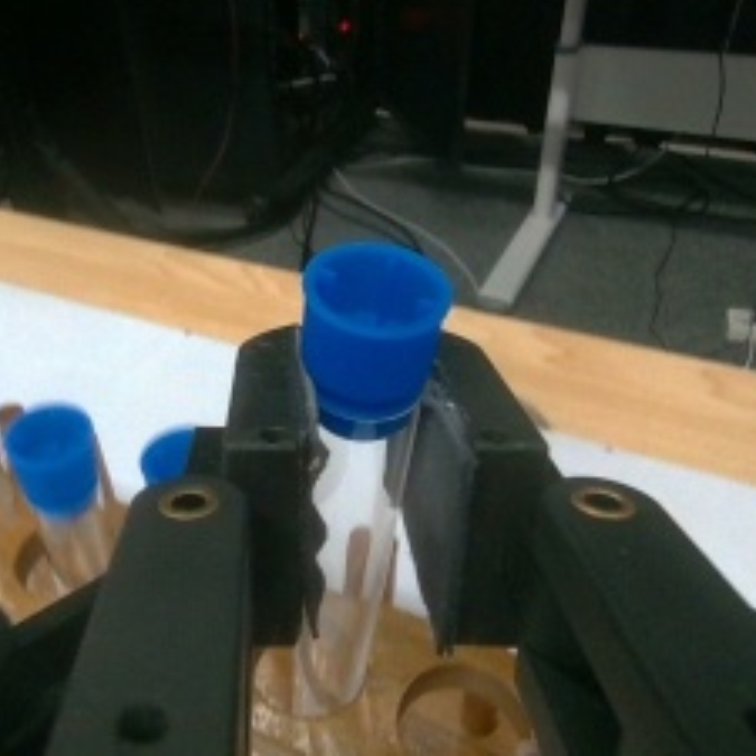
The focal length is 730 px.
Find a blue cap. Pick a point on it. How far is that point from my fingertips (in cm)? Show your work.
Where the fingertips would meet: at (339, 394), depth ≈ 11.2 cm
Blue cap: at (374, 287), depth ≈ 7.2 cm
Ahead = object depth - fingertip depth = 7.2 - 11.2 = -4.0 cm
Right of the fingertips ≈ 0.0 cm
Down from the fingertips ≈ -1.3 cm
Total distance = sqrt(ahead^2 + right^2 + down^2) = sqrt((-4.0)^2 + 0.0^2 + (-1.3)^2) = 4.2 cm
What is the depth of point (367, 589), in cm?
9.0
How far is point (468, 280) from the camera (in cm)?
150.7
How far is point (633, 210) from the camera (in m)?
1.668
